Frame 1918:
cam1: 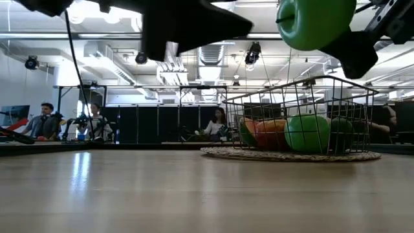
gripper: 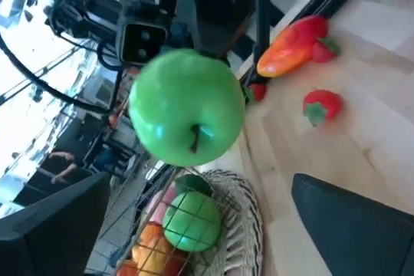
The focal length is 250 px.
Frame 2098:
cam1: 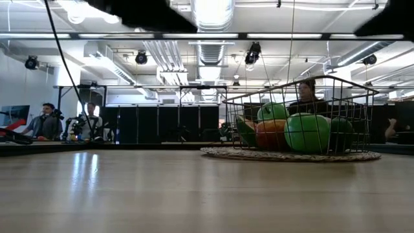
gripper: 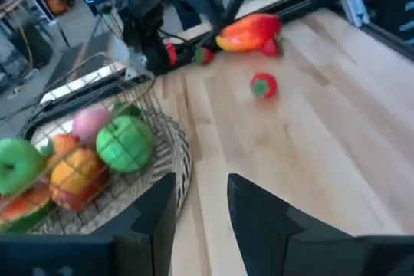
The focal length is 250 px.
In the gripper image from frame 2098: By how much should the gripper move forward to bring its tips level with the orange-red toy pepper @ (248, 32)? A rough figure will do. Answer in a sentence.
The approach depth from the fingertips to the orange-red toy pepper @ (248, 32) is about 403mm.

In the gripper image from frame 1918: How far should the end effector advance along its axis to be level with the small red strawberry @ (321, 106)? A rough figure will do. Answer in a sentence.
Along the gripper's pointing direction, the small red strawberry @ (321, 106) lies ahead of the fingertips by 193mm.

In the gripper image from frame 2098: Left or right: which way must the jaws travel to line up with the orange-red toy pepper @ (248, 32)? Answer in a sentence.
The side of the gripper that the orange-red toy pepper @ (248, 32) is on is the right.

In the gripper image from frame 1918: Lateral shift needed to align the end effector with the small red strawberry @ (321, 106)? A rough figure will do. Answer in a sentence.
Measured left/right from the fingertips, the small red strawberry @ (321, 106) sits 157mm to the right.

